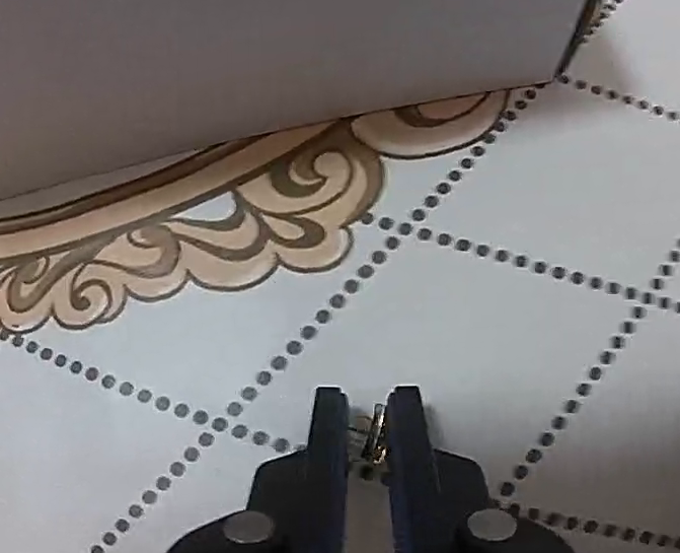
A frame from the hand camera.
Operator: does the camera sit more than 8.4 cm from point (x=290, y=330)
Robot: Yes
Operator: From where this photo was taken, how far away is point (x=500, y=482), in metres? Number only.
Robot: 0.130
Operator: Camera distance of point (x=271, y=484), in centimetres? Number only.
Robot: 9.5
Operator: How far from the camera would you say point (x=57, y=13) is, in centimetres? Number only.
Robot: 10.0
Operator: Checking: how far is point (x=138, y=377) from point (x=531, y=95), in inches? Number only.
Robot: 4.9
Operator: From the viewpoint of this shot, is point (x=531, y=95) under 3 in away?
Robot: No
